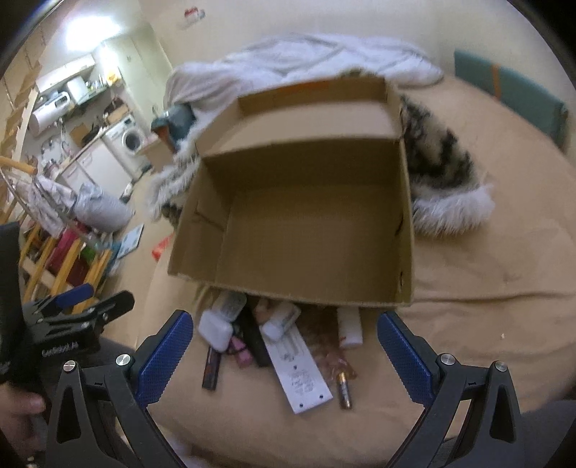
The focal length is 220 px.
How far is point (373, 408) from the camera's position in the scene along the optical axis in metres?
0.181

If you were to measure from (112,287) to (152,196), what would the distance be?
47.12 inches

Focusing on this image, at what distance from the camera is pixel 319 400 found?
18.8 centimetres

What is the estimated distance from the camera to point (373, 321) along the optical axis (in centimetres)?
24.1

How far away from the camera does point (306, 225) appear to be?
0.324m

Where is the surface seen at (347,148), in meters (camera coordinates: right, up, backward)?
(0.074, 0.123, -0.243)

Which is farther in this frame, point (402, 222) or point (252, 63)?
point (252, 63)

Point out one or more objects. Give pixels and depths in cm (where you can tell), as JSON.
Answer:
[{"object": "white charger", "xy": [215, 330], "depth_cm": 25.5}, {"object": "white duvet", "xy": [317, 61], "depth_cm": 81.7}, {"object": "green cushion", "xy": [511, 90]}, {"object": "battery", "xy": [344, 391], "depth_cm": 19.9}, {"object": "white bottle", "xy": [350, 326], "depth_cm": 23.0}, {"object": "white remote", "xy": [301, 371], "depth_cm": 21.4}]

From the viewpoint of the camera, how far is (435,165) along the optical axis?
278 millimetres

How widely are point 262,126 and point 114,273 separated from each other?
159.0 centimetres

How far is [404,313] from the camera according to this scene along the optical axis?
23.3cm

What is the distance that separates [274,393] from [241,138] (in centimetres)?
34.8

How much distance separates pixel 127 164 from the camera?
212.0cm

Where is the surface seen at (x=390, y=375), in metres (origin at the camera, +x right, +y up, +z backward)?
(0.115, -0.139, -0.197)

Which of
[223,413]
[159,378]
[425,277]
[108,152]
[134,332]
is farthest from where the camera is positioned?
[108,152]

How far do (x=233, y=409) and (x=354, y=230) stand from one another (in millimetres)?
287

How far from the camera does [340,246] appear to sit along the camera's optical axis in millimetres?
297

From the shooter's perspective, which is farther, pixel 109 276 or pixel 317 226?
pixel 109 276
